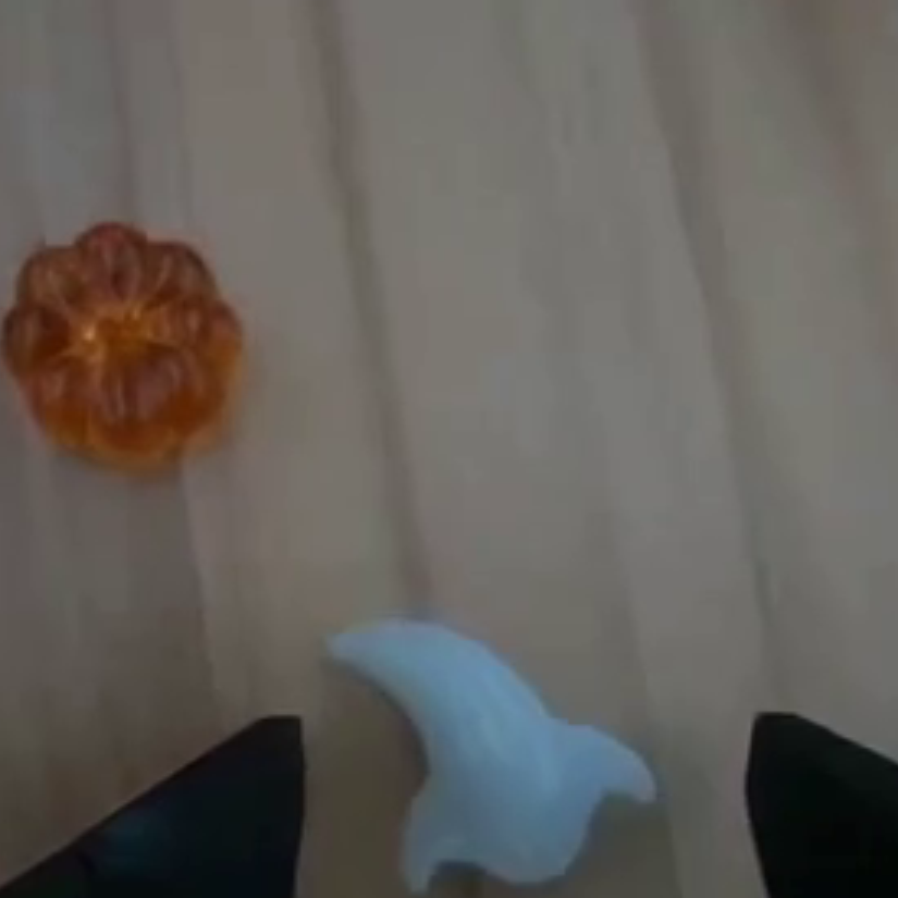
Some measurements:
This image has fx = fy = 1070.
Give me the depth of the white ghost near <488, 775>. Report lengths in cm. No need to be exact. 11 centimetres
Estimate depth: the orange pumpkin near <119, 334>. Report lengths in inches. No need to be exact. 4 inches
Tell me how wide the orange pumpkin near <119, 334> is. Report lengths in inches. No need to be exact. 1 inch
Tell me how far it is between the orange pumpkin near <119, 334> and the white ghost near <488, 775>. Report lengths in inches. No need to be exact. 2 inches
